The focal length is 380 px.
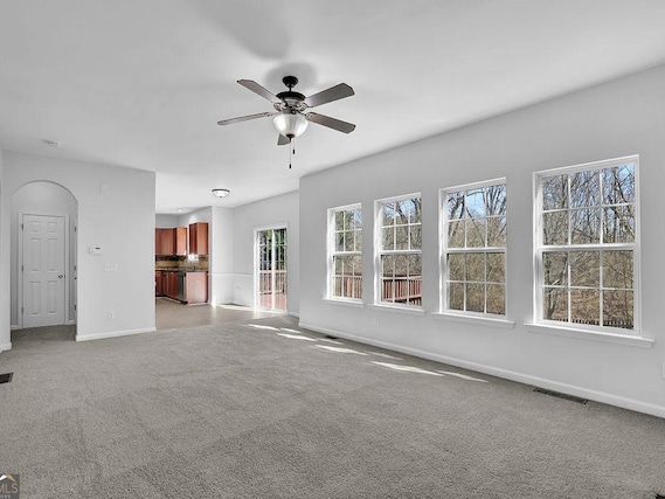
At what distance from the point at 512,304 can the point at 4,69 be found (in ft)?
16.3

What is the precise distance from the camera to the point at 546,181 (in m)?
3.83

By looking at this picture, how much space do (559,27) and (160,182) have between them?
663cm

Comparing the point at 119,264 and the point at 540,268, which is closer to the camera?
the point at 540,268

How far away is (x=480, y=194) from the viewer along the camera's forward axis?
4372mm

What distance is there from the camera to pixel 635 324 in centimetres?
322

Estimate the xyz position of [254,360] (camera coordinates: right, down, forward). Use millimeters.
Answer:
(-952, 1344, 4586)

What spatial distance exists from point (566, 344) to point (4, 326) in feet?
21.8

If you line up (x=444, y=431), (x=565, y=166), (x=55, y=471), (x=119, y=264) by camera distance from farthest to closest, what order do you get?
(x=119, y=264)
(x=565, y=166)
(x=444, y=431)
(x=55, y=471)

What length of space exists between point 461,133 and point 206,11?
3.08m

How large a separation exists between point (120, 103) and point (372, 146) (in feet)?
9.70

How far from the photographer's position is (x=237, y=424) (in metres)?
2.81

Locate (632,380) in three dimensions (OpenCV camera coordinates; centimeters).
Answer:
(243, 106, 318)

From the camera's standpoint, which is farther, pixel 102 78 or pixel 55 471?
pixel 102 78

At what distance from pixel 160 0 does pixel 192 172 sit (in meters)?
4.44

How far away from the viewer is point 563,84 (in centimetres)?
337

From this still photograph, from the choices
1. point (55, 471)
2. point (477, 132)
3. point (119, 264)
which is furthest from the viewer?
point (119, 264)

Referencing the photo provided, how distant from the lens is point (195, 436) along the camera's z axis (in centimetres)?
261

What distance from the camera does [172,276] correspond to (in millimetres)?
11317

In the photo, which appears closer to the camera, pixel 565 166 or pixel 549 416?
pixel 549 416

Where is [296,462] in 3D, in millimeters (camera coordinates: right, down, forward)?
(-222, 1290, 2308)

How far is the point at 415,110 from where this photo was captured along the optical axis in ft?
12.7

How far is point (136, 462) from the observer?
2.26m
